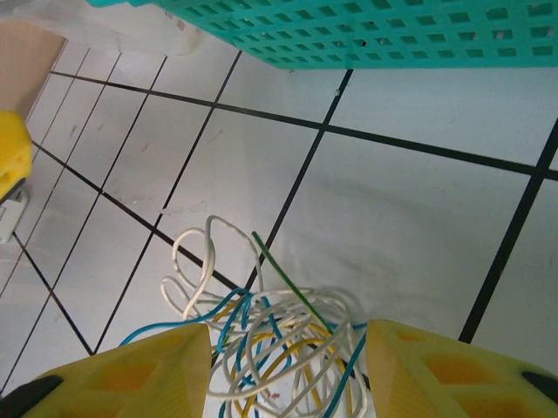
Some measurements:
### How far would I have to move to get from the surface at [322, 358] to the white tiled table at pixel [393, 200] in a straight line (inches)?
Approximately 3.0 inches

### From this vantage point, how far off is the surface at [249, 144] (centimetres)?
Approximately 21.6 centimetres

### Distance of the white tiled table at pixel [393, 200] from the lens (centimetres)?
Approximately 15.3 centimetres

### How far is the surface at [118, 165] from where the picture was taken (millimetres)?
Approximately 304 millimetres

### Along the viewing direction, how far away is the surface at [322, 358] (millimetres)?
Approximately 147 millimetres

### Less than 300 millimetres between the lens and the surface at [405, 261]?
Yes

